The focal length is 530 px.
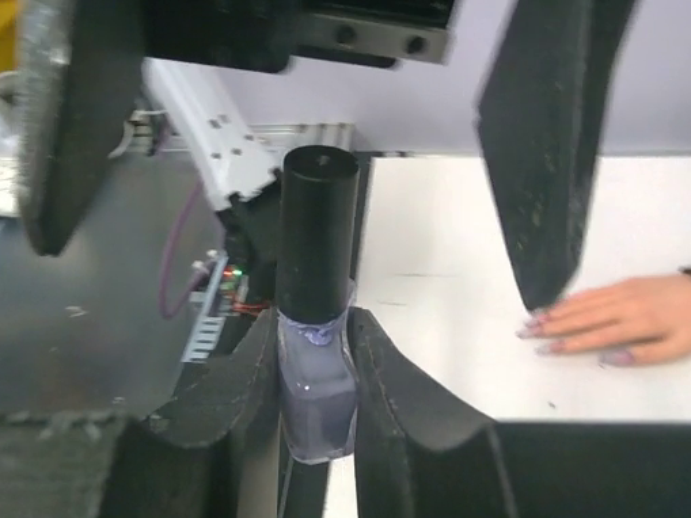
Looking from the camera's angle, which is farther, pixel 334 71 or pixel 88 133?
pixel 334 71

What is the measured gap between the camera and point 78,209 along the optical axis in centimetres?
9.7

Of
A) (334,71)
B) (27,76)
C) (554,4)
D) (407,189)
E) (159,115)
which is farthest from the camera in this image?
(159,115)

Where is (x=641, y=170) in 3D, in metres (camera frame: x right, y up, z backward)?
(0.365, 0.110, -0.665)

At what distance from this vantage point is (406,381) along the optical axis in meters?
0.094

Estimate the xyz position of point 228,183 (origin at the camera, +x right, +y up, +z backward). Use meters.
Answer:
(-0.099, 0.064, -0.446)

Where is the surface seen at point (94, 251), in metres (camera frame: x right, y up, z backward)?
(-0.318, 0.009, -0.656)

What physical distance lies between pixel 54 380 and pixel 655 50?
2.605ft

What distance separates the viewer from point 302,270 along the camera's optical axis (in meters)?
0.107

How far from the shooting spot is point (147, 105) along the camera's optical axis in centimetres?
78.4

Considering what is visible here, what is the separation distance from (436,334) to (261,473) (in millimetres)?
457

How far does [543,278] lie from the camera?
0.324ft

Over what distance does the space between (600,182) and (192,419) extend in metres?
0.683

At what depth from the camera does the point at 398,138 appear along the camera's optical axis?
31.58 inches

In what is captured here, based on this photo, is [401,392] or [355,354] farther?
[355,354]

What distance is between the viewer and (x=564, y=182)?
9.5cm

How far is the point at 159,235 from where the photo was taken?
664 mm

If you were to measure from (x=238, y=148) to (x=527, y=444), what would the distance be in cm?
44.3

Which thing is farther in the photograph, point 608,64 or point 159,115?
point 159,115

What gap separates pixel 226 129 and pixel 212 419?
1.346 ft

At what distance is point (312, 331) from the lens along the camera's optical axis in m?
0.113

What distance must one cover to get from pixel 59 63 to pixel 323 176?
0.153 ft

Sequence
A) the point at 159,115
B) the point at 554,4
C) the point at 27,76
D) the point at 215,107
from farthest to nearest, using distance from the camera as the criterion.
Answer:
the point at 159,115, the point at 215,107, the point at 554,4, the point at 27,76
